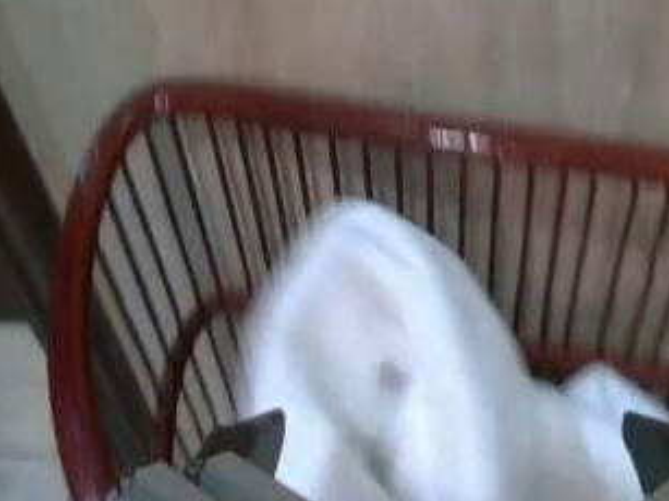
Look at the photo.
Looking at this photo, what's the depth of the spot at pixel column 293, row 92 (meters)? Maybe 0.347 meters.
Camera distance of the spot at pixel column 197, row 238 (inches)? Maybe 16.6 inches.
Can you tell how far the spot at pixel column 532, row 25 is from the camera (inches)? Depth: 12.3 inches.
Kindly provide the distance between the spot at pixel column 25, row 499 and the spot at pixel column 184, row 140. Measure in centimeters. About 40.1 centimeters.
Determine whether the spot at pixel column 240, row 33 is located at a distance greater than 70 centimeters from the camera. Nope
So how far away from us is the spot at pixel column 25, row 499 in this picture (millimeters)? 661 millimeters.
